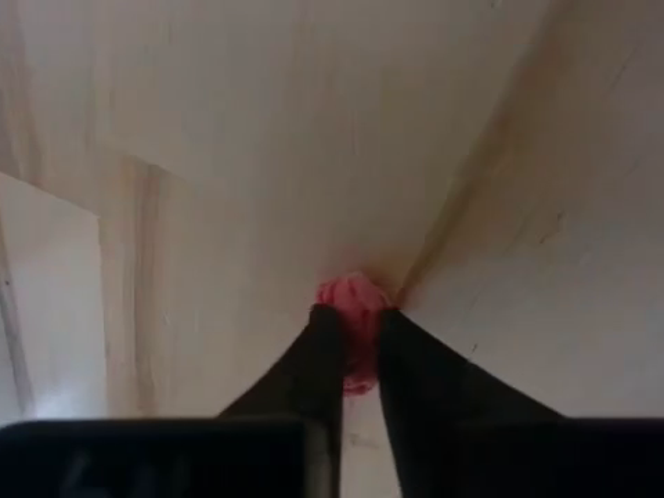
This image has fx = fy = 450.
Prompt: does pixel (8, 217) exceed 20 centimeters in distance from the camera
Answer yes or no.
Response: no

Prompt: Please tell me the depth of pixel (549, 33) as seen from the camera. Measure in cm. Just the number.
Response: 8.1

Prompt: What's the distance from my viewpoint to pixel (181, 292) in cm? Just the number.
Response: 14.4

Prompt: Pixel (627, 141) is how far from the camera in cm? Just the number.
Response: 8.7

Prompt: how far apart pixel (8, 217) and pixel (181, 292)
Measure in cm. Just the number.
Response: 6.8

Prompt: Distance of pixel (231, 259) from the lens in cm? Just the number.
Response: 13.0

